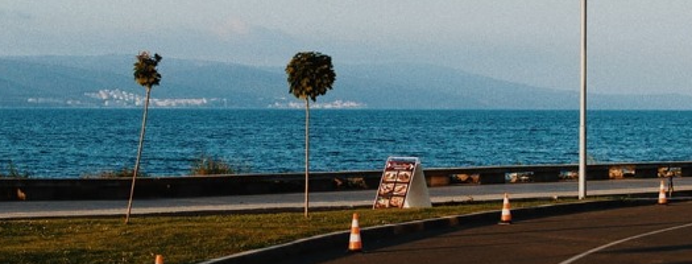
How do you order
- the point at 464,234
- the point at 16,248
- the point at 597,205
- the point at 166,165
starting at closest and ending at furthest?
the point at 16,248 < the point at 464,234 < the point at 597,205 < the point at 166,165

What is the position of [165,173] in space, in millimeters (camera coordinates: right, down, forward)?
(-8655, 1991, 60281)

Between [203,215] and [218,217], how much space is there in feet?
5.00

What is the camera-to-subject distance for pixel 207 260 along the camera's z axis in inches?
579

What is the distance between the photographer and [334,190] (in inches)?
1301

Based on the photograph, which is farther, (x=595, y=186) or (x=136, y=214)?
(x=595, y=186)

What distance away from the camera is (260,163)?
2873 inches

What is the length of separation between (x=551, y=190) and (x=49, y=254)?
20321 millimetres

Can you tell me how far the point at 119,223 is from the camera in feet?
66.2

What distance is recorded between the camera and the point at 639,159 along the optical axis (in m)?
78.9

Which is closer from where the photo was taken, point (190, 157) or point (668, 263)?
point (668, 263)

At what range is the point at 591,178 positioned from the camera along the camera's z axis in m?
40.1

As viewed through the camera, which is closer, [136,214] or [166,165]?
[136,214]

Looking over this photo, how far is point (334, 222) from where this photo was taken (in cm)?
2076

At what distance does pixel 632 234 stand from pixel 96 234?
8.47 meters

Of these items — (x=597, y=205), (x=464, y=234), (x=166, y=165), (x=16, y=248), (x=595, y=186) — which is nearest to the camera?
(x=16, y=248)

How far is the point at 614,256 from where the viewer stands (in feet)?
54.9

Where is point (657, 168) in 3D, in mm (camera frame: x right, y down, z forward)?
(10292, 1198, 41901)

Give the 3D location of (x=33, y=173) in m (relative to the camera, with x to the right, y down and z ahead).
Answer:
(-14.80, 1.97, 59.49)

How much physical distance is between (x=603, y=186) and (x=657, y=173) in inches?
282

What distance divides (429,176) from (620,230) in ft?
46.6

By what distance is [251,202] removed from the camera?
2778 centimetres

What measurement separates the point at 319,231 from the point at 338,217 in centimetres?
341
